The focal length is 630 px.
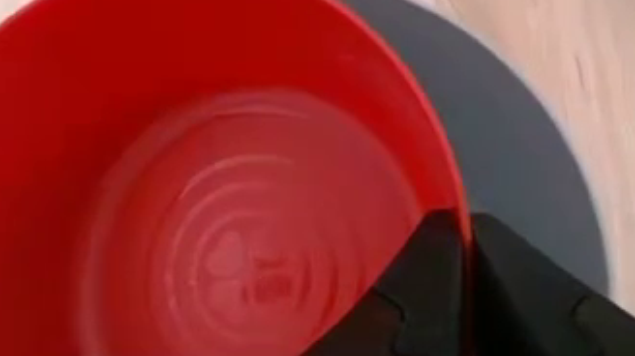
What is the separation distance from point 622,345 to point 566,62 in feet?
0.645

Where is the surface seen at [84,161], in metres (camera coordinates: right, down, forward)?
(-0.055, -0.004, 0.160)

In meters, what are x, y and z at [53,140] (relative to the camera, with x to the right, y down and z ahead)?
(-0.060, -0.009, 0.153)

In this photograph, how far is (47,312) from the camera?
0.163 m

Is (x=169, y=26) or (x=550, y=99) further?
(x=550, y=99)

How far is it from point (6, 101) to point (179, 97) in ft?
0.117

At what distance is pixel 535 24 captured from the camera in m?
0.238

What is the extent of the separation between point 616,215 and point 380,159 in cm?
12.1

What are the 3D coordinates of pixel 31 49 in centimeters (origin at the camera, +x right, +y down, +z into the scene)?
(-5.8, -2.7, 13.6)

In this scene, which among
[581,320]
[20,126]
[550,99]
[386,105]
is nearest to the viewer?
[581,320]

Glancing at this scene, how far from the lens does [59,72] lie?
0.142 metres

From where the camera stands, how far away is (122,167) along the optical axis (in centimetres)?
16.5

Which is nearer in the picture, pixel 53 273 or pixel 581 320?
pixel 581 320

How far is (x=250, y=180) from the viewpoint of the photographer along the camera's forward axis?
0.522ft

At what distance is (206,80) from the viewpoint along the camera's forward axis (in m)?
0.153

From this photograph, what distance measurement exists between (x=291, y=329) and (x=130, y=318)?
42mm

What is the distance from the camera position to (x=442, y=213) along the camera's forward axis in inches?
4.03

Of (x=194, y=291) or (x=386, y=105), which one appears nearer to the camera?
(x=386, y=105)

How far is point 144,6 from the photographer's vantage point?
5.21 inches

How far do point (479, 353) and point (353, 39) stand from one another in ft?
0.192

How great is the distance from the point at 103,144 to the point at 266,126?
4.0 centimetres

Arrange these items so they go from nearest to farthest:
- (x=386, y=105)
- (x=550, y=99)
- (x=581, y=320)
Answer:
(x=581, y=320) → (x=386, y=105) → (x=550, y=99)

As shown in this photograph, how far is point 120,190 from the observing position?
0.167 meters
